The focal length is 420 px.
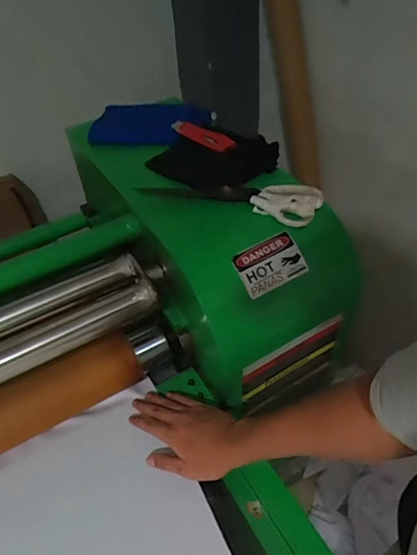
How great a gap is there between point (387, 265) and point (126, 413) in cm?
98.1

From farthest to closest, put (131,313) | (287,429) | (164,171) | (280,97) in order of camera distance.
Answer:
1. (280,97)
2. (164,171)
3. (131,313)
4. (287,429)

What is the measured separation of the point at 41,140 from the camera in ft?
4.740

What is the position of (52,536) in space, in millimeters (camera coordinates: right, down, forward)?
(-219, 364, 595)

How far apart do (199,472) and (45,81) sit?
3.925 feet

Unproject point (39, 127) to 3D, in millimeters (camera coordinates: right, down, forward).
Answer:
(-560, -496, 1404)

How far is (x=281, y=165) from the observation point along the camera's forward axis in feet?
6.615

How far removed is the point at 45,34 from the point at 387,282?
1248 millimetres

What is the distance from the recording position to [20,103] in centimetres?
134.6

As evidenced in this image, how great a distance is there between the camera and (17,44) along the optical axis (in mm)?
1207

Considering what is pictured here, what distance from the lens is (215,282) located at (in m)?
0.761

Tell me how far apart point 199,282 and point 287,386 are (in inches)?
9.97

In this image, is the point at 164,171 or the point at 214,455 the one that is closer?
the point at 214,455

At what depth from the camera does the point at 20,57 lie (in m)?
1.231

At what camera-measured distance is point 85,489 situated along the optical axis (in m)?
0.625

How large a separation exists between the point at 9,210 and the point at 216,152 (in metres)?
0.892

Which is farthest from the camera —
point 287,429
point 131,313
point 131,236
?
point 131,236

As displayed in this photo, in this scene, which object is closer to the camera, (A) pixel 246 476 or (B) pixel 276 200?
(A) pixel 246 476

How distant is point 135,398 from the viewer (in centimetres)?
70.4

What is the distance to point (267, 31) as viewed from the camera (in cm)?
155.1

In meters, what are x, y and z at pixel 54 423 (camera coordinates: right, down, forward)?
(-0.250, 0.238, 0.687)

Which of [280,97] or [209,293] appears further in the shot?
[280,97]

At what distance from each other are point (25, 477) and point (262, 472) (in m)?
0.354
